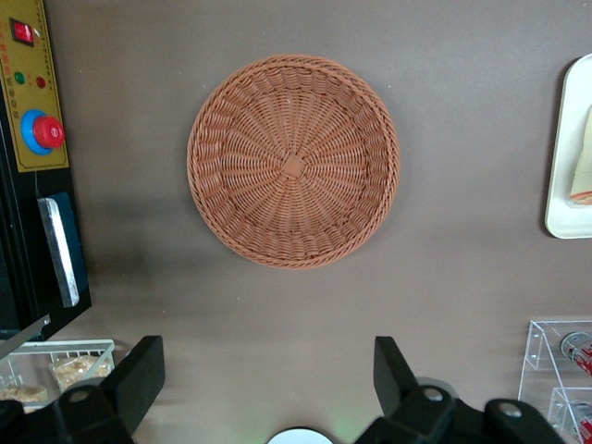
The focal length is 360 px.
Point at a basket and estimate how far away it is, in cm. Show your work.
Location: (292, 150)
Opposite edges: (287, 267), (299, 55)
Span in pixels = sqrt((299 - 287)^2 + (267 - 55)^2) = 212 px
Physical span ≈ 28.7 cm
Distance = focal length * physical span / span in pixels = 360 * 28.7 / 212 = 48.7 cm
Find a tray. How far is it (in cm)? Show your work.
Location: (568, 221)
Opposite edges: (568, 70), (568, 238)
Span in pixels = 238 - 70 = 168 px
Physical span ≈ 24.6 cm
Distance = focal length * physical span / span in pixels = 360 * 24.6 / 168 = 52.7 cm
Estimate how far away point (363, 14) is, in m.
0.484
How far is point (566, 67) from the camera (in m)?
0.496
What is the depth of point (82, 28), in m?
0.497
